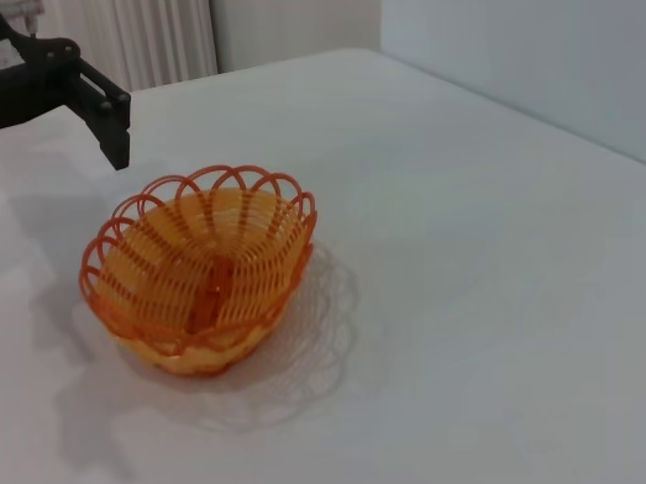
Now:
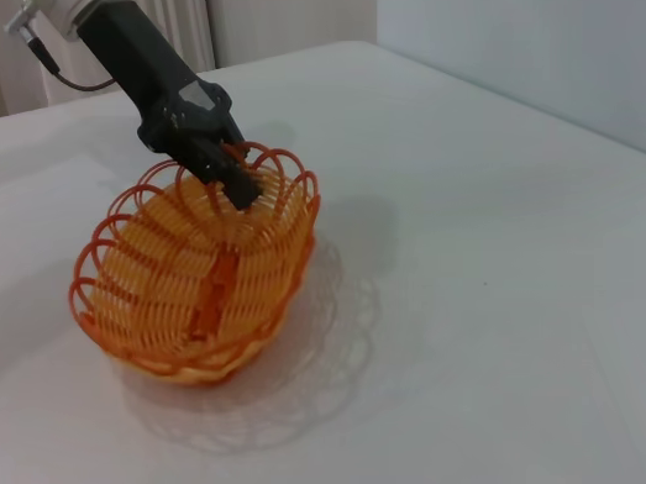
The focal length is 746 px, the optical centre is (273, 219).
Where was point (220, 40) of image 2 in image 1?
[222, 45]
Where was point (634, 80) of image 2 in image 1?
[628, 89]
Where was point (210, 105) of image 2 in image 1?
moved
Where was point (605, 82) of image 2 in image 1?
[600, 90]
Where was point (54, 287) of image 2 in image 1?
[59, 274]
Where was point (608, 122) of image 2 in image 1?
[602, 130]
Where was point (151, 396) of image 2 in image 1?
[153, 380]
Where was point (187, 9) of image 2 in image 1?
[189, 13]
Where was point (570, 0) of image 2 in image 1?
[567, 10]
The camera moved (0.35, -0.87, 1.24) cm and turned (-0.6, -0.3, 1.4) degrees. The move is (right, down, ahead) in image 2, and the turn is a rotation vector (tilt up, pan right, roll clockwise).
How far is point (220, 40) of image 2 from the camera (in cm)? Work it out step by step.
Same point in image 1: (222, 45)
Lens distortion: small
Corrected for the turn = (222, 45) rotated by (0.6, 0.3, -1.4) degrees = (221, 38)
Disparity in y = 38 − 40 = -2 px, too small to triangulate
Estimated depth ≈ 233.0 cm
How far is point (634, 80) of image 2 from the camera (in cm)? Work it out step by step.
Same point in image 1: (628, 89)
Lens distortion: small
Corrected for the turn = (628, 89) rotated by (0.6, 0.3, -1.4) degrees = (630, 72)
Disparity in y = 72 − 80 = -8 px, too small to triangulate
Estimated depth ≈ 56.3 cm
